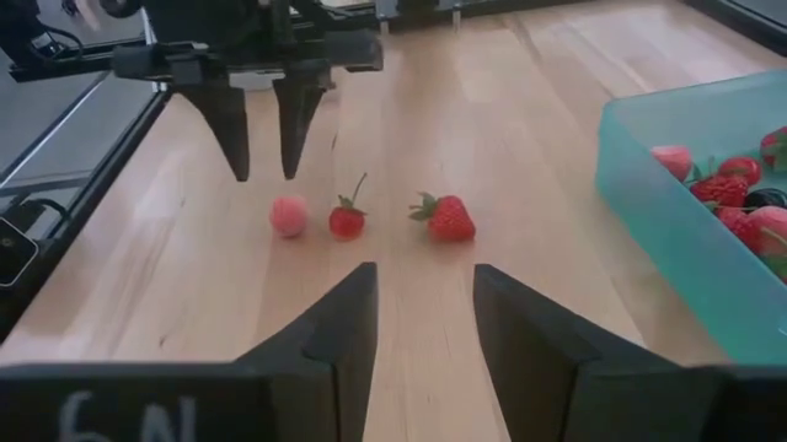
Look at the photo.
- In this wrist-cam shot, is the strawberry near <451, 227> on the left or the right side of the fingers?
- Right.
- How far away is the pink fruit near <673, 155> from the hand's fingertips?
- 10.9 in.
- Along the approach axis, how far is the strawberry near <451, 227> ahead of the jaws?
- 6.6 in.
